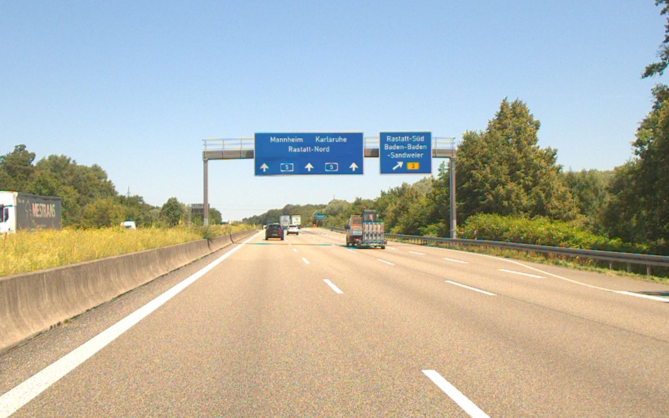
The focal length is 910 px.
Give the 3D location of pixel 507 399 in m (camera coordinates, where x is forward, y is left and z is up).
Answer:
(8.29, -1.57, -1.65)

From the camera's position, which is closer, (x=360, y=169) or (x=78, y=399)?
(x=78, y=399)

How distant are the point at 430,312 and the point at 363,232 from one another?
172 feet

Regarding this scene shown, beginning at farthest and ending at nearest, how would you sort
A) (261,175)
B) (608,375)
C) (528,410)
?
(261,175), (608,375), (528,410)

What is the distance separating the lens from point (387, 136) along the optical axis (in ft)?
253

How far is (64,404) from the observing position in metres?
7.63

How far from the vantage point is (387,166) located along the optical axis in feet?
253

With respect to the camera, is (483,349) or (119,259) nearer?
(483,349)

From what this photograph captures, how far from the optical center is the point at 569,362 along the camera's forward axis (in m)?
10.7

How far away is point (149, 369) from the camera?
31.7ft

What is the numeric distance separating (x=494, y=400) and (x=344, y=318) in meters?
7.71

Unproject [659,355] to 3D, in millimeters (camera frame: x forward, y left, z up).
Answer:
(11469, -4051, -1751)

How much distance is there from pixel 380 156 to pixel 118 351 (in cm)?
5331

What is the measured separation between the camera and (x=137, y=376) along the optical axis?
9.19m

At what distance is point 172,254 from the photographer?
3098 centimetres

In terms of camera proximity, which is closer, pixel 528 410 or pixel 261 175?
pixel 528 410

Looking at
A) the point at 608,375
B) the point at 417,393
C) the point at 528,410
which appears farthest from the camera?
the point at 608,375

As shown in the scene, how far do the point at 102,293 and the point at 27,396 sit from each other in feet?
30.9

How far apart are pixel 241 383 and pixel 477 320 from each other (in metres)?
7.54

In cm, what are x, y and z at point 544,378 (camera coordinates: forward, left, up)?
(951, -219, -168)

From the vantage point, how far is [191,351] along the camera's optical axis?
11145mm

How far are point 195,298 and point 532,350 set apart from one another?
902 centimetres

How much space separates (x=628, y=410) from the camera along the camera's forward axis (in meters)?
7.80
